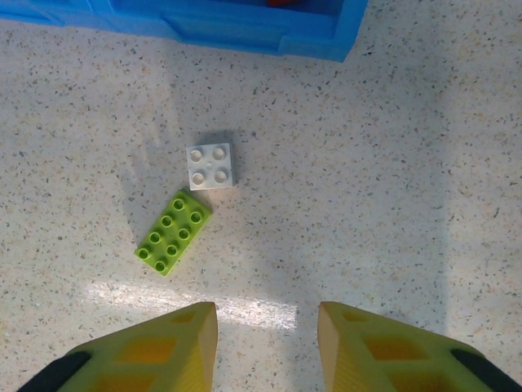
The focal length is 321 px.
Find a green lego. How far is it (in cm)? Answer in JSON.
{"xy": [173, 231], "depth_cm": 24.4}
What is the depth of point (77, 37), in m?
0.243
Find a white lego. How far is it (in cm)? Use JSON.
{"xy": [212, 166], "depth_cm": 22.7}
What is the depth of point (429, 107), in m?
0.232
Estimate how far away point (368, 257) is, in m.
0.247
